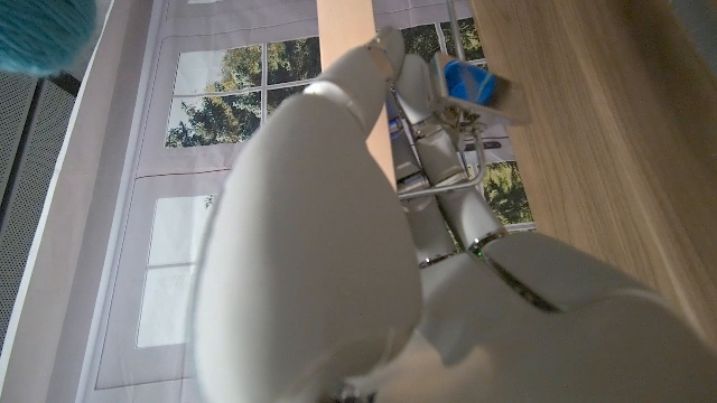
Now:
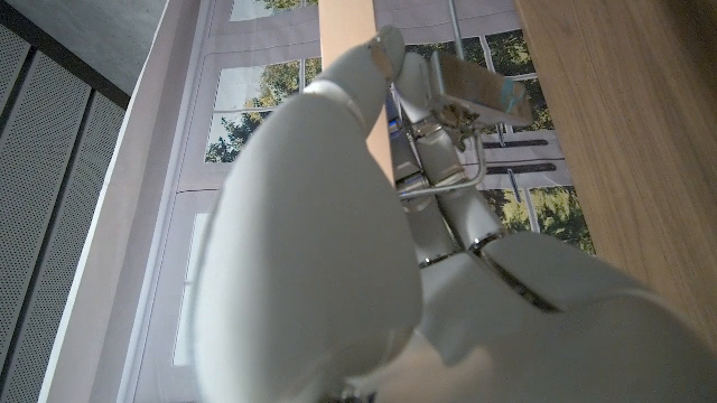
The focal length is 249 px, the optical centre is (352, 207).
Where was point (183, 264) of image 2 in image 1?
[144, 249]
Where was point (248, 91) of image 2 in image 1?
[209, 75]
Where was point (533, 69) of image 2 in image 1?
[483, 55]
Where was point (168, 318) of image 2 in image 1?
[130, 302]
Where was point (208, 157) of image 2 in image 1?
[169, 142]
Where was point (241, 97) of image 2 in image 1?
[202, 82]
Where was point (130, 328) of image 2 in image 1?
[90, 315]
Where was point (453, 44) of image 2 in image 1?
[410, 31]
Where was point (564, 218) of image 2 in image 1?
[506, 191]
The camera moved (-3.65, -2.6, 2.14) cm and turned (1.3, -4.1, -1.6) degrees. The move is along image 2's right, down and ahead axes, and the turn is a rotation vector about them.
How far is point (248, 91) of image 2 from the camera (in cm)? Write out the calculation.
Same point in image 1: (209, 75)
Lens distortion: small, but non-square pixels can throw off triangulation
Depth ≈ 56.5 cm
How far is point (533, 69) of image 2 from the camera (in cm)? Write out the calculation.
Same point in image 1: (483, 55)
Lens distortion: small, but non-square pixels can throw off triangulation
Depth ≈ 50.1 cm
